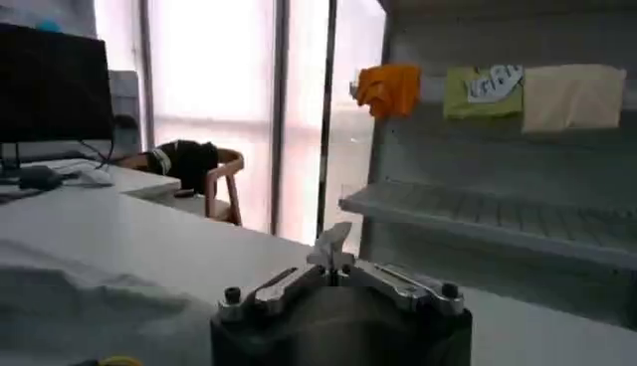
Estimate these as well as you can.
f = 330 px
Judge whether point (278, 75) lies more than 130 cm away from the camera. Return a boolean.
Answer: True
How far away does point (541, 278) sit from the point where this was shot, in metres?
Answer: 1.172 m.
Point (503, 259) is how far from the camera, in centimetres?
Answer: 122.3 cm.
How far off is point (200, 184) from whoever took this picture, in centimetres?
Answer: 193.3 cm.
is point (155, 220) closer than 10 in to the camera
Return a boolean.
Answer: False
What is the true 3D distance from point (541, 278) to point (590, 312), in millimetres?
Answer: 176 mm.
